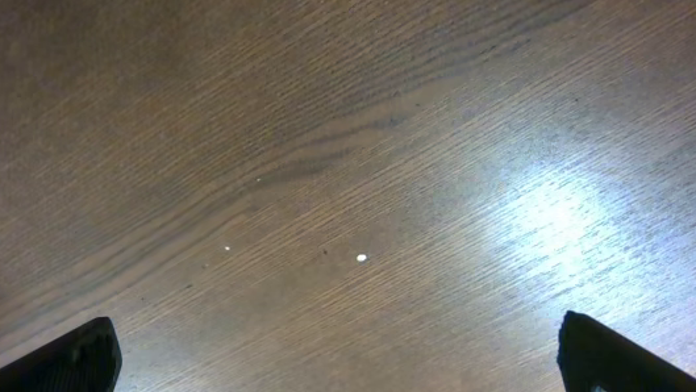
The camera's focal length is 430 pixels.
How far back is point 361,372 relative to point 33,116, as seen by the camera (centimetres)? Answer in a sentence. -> My estimate is 7.0cm.
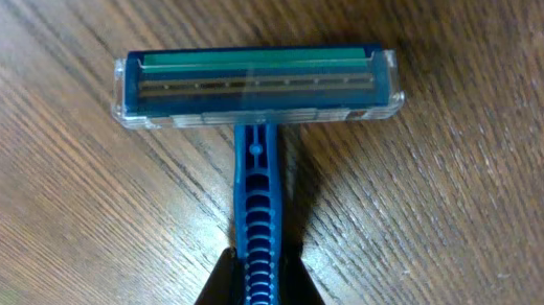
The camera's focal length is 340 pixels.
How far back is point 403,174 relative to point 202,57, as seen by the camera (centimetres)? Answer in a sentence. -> My estimate is 2.4cm.
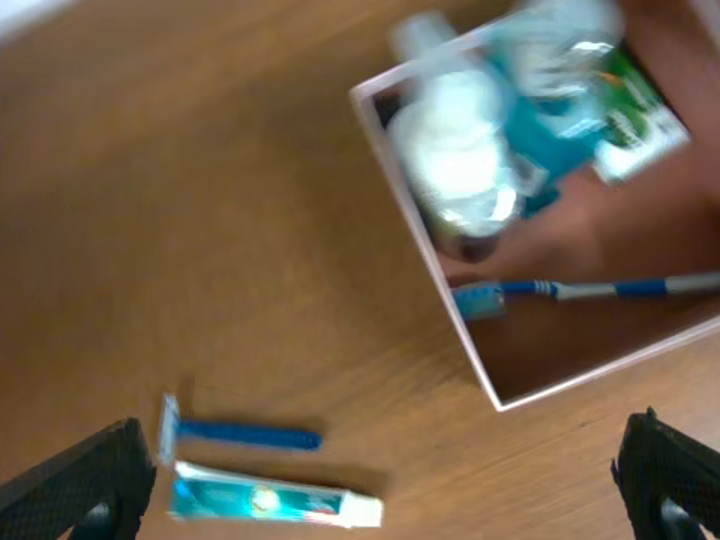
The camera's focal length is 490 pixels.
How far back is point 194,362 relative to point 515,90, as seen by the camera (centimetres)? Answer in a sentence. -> My estimate is 15.9cm.
